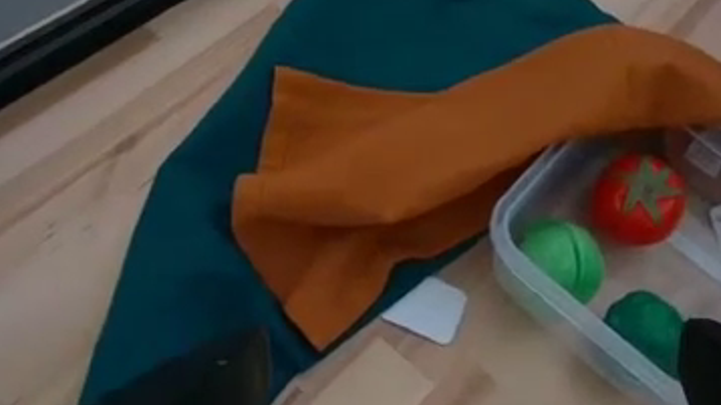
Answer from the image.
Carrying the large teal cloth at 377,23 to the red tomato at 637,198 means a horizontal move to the right in the frame.
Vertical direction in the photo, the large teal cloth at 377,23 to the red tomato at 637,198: down.
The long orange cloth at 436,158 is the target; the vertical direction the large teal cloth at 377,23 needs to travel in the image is down.
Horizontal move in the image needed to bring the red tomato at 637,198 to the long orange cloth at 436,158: left.
